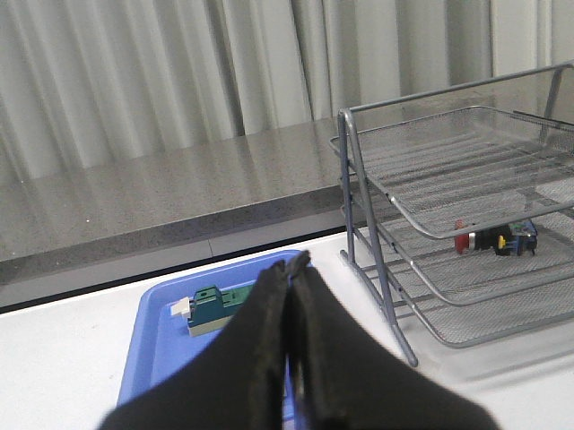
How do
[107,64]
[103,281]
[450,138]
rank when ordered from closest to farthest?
1. [450,138]
2. [103,281]
3. [107,64]

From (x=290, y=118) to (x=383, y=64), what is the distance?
326 millimetres

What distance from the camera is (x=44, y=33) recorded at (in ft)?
3.75

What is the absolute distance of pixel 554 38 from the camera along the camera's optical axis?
4.367 ft

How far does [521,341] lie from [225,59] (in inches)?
41.19

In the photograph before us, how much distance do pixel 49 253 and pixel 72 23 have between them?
727mm

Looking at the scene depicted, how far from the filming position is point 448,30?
131.8 centimetres

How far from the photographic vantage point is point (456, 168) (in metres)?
0.58

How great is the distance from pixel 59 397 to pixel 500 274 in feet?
1.88

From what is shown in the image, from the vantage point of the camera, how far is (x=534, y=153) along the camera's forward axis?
0.58 metres

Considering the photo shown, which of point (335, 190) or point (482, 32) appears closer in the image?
point (335, 190)

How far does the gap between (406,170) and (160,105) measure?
2.878 ft

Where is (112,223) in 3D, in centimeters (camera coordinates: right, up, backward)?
(-31.7, -5.1, -79.9)

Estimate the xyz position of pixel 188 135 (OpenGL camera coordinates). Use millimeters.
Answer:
(-291, 175, -1294)

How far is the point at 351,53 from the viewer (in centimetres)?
133.0

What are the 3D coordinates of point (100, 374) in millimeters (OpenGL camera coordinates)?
(-237, -227, -563)

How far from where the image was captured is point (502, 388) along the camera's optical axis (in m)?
0.43

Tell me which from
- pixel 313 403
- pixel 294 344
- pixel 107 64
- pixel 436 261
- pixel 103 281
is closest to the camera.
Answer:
pixel 313 403

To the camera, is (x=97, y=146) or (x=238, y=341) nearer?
(x=238, y=341)

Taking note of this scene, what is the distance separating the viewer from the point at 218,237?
775 millimetres

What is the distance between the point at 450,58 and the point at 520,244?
40.78 inches

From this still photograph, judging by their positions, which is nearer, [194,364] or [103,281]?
[194,364]

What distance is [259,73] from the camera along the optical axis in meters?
1.30
